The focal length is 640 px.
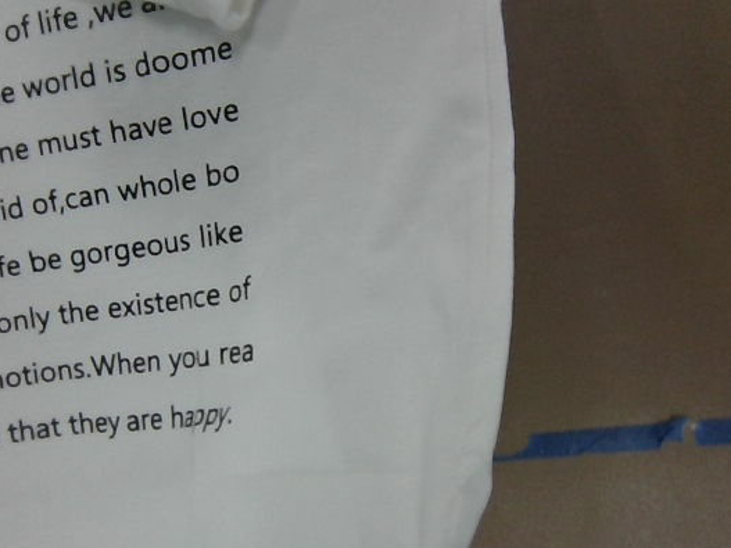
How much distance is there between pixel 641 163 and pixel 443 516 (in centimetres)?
13.8

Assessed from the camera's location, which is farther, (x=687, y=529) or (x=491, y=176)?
(x=687, y=529)

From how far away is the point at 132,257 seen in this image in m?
0.236

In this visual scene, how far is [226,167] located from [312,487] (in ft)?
0.385

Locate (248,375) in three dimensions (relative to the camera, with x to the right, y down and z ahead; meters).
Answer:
(-0.042, 0.036, 0.230)

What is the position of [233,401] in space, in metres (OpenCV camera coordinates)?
(-0.047, 0.046, 0.231)

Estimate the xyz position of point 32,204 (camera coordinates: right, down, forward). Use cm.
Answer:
(-12.3, -2.6, 24.0)

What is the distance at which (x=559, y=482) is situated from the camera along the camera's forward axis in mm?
238

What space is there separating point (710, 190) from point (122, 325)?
21.5 cm

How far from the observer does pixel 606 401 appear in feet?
0.763

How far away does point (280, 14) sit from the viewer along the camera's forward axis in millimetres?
225

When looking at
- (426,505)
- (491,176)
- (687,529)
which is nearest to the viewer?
(426,505)

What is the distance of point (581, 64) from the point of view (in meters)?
0.223

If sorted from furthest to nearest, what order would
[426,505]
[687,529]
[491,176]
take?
[687,529] > [491,176] > [426,505]

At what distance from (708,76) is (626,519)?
0.527 ft

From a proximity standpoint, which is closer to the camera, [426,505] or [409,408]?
[426,505]

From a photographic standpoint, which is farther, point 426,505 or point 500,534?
point 500,534

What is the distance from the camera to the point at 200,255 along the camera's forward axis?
0.233 m

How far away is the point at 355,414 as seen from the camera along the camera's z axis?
21.9 centimetres

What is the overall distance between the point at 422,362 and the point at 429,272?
30mm

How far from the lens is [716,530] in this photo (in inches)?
9.10

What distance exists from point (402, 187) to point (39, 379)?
6.10 inches

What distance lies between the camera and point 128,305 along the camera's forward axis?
0.778ft
